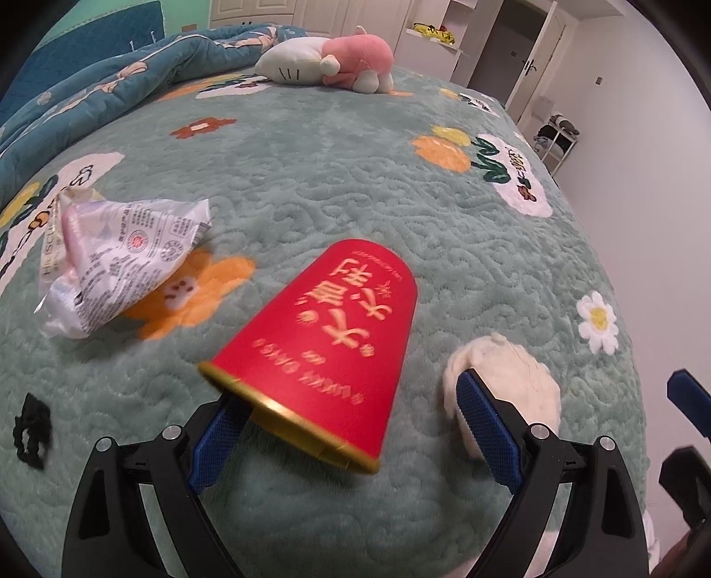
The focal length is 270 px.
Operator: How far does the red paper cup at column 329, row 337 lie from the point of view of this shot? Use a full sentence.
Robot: The red paper cup at column 329, row 337 sits 3.2 inches from the camera.
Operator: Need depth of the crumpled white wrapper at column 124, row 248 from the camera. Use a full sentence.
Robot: The camera sees the crumpled white wrapper at column 124, row 248 at a depth of 4.3 inches.
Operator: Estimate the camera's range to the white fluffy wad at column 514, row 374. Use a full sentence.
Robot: The camera sees the white fluffy wad at column 514, row 374 at a depth of 4.6 inches.
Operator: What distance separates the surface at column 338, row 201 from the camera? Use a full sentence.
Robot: Relative to the camera, the surface at column 338, row 201 sits at a depth of 7.6 inches.
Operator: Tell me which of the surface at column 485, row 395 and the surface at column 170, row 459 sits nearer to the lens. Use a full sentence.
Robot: Between the surface at column 485, row 395 and the surface at column 170, row 459, the lens is nearest to the surface at column 170, row 459.
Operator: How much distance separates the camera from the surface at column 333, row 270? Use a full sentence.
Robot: The camera depth at the surface at column 333, row 270 is 4.0 inches.
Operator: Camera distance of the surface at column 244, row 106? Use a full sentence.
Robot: The camera sees the surface at column 244, row 106 at a depth of 12.1 inches.
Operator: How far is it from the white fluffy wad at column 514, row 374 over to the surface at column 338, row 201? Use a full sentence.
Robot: The white fluffy wad at column 514, row 374 and the surface at column 338, row 201 sit about 6.4 inches from each other.
